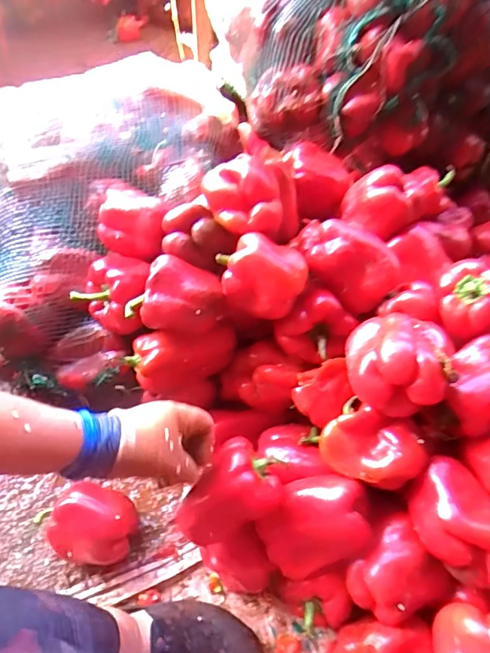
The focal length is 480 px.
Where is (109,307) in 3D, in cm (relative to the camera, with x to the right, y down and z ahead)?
(-17.9, -2.5, 63.3)

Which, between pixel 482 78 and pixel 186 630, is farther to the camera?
pixel 482 78

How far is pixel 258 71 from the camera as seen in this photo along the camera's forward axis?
74.7 cm

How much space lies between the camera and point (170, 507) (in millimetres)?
653

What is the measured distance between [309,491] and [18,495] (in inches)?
16.06

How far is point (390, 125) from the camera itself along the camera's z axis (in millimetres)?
735

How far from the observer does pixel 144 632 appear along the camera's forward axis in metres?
0.521

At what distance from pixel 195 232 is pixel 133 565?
43.0cm

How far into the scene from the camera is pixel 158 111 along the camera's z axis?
806mm

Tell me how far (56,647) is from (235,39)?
0.863 meters

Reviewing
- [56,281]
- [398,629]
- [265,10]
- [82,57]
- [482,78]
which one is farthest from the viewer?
[82,57]

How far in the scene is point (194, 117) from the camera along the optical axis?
81.1 centimetres

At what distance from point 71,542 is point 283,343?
35.3 centimetres

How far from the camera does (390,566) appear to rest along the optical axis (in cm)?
50.7

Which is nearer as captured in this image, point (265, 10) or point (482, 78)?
point (265, 10)

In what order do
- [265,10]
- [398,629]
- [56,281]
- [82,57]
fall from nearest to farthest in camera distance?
[398,629] → [56,281] → [265,10] → [82,57]

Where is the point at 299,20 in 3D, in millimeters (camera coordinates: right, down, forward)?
(81, -459, 716)

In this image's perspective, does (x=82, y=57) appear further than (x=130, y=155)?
Yes

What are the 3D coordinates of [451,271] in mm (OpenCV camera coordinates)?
(243, -65, 562)

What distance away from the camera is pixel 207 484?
20.09 inches

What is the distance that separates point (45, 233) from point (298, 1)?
507 mm

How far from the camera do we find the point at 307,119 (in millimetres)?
732

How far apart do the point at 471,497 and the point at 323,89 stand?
0.583 meters
